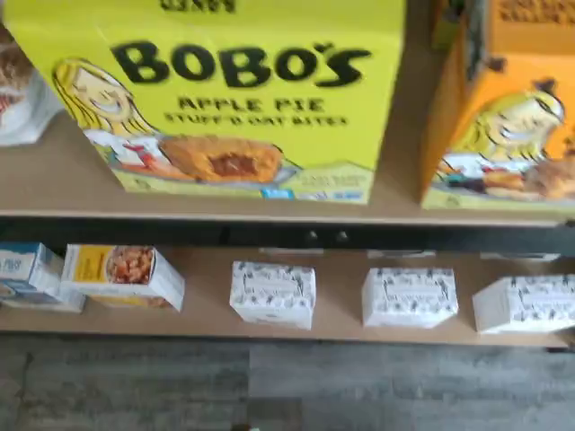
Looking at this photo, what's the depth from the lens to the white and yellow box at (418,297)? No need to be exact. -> The distance between the lens and the white and yellow box at (418,297) is 79 cm.
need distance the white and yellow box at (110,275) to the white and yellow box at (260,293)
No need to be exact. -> The distance separating the white and yellow box at (110,275) and the white and yellow box at (260,293) is roughly 22 cm.
